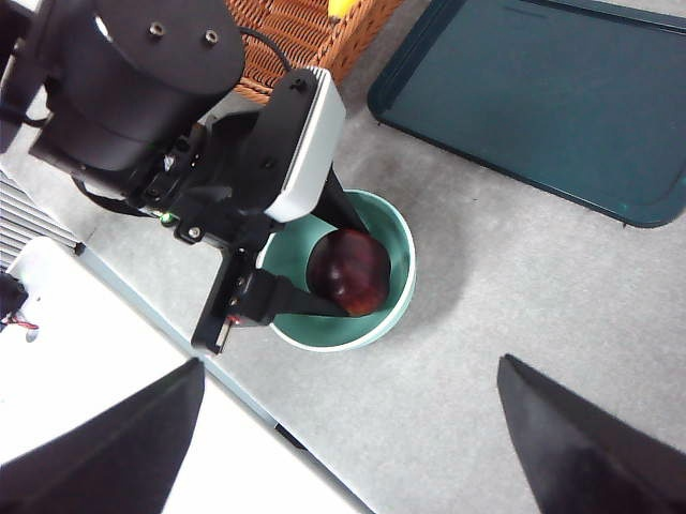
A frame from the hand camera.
[request] Let me know the depth of the bowl. Answer in centimetres.
[reply] Roughly 33.2 cm.
[request] need width of the plum
Answer in centimetres.
[reply] Roughly 5.9 cm.
